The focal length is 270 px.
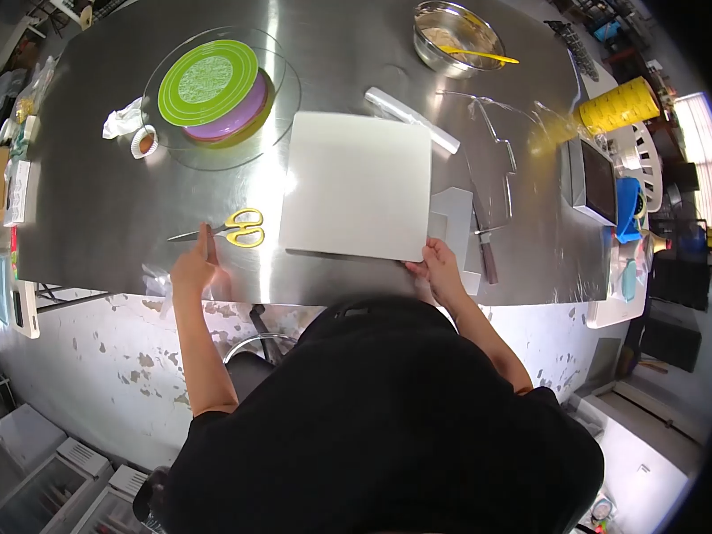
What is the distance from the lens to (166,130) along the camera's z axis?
1.445 ft

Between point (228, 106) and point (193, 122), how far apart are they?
6.7 cm

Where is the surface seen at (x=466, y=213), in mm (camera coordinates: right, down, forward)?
(224, -107, 513)

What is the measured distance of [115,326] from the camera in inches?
48.60

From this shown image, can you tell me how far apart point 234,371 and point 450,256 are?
1.970ft

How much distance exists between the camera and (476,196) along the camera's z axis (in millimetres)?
520

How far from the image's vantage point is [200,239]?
412 millimetres

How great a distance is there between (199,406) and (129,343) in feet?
5.225

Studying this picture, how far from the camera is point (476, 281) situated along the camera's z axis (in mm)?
525

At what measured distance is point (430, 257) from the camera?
0.445 metres

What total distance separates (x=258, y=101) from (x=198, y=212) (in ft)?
0.820

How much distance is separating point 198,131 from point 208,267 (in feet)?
1.013

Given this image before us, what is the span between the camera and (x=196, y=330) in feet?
1.091

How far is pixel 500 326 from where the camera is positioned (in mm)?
1522

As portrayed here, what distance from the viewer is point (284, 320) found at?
128.8 centimetres

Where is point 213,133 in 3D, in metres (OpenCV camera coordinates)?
(-0.283, -0.279, 0.456)

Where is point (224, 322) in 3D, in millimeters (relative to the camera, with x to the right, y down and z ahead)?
(-676, 288, 1281)
